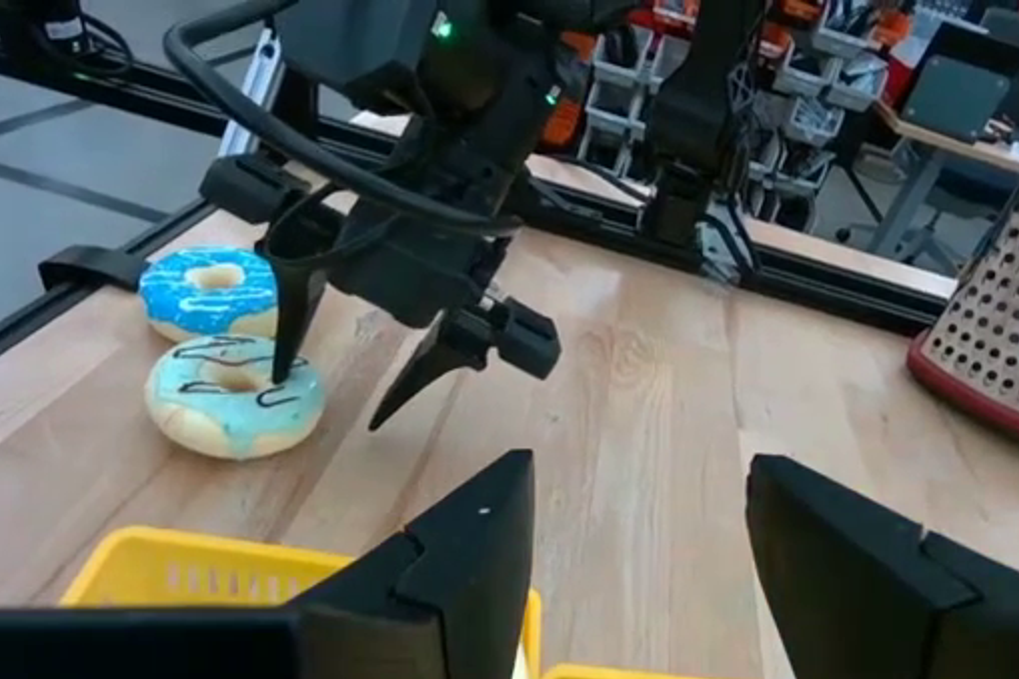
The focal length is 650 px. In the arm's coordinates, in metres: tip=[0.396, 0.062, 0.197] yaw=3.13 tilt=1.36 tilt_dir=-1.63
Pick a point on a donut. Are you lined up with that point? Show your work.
Donut: pixel (237, 417)
Where the gripper would land if lowered vertically: below the image
Error right in the image: about -0.145 m
Error up in the image: about 0.167 m
Image right, in the arm's axes = (cos(yaw), sin(yaw)) = (cos(3.13), sin(3.13)) = (-1.000, 0.012)
Image up, in the arm's axes = (-sin(yaw), cos(yaw)) = (-0.012, -1.000)
Move = error right * image right + error up * image up = -0.145 * (-1.000, 0.012) + 0.167 * (-0.012, -1.000) = (0.143, -0.169) m
New position = tip + move = (0.396, 0.062) + (0.143, -0.169) = (0.539, -0.107) m
Distance to move = sqrt(0.143^2 + (-0.169)^2) = 0.221 m
Lined up (within 0.02 m)? 0.221 >= 0.02, so no
